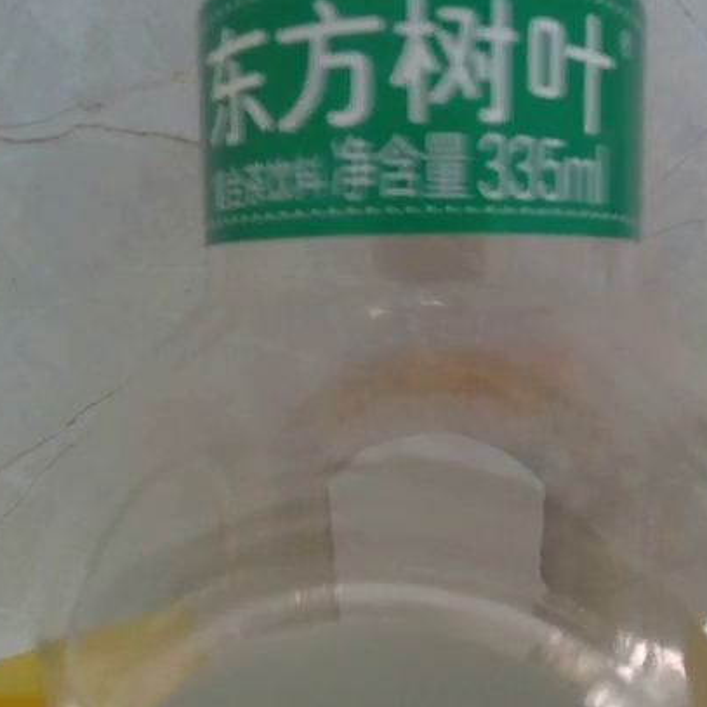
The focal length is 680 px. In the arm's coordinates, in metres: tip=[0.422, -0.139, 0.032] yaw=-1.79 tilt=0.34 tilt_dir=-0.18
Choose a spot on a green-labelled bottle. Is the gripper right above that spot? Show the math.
Green-labelled bottle: pixel (412, 494)
Going straight down, the gripper lands at: (444, 612)
Gap right in the picture ≈ -0.005 m
Gap up in the picture ≈ 0.020 m
Picture right, in the arm's axes = (cos(yaw), sin(yaw)) = (cos(-1.79), sin(-1.79)) = (-0.217, -0.976)
Picture up, in the arm's axes = (-sin(yaw), cos(yaw)) = (0.976, -0.217)
Move = gap right × picture right + gap up × picture up = -0.005 × (-0.217, -0.976) + 0.020 × (0.976, -0.217) = (0.021, 0.001) m
Target = tip + move = (0.422, -0.139) + (0.021, 0.001) = (0.443, -0.138) m
Length of the move = √(0.021² + 0.001²) = 0.021 m
Lined up (within 0.02 m)? 0.021 ≥ 0.02, so no
